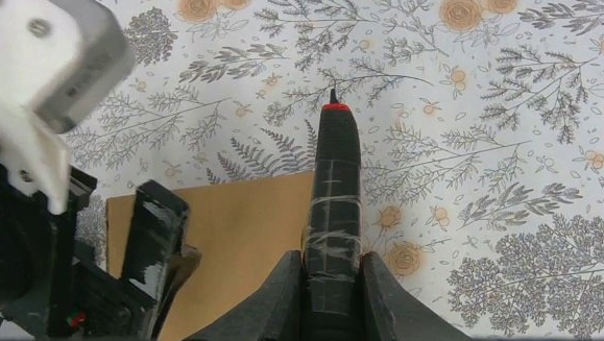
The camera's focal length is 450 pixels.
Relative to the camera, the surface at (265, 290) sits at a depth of 10 centimeters.
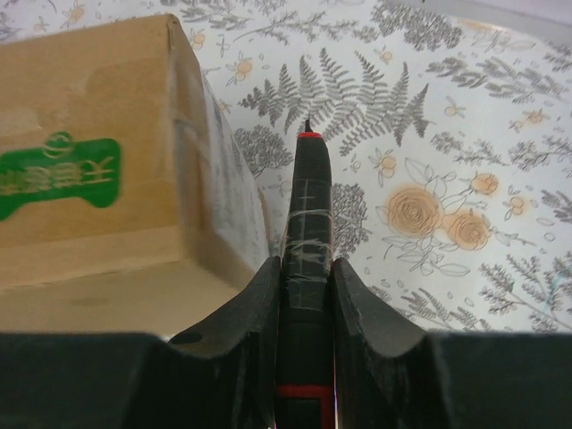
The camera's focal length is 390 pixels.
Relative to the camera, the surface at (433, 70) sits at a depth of 32 centimeters.
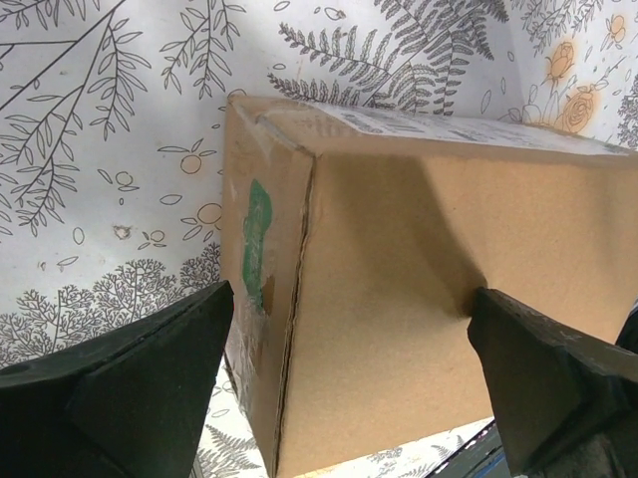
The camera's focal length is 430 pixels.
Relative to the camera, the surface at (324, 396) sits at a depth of 13 centimeters.
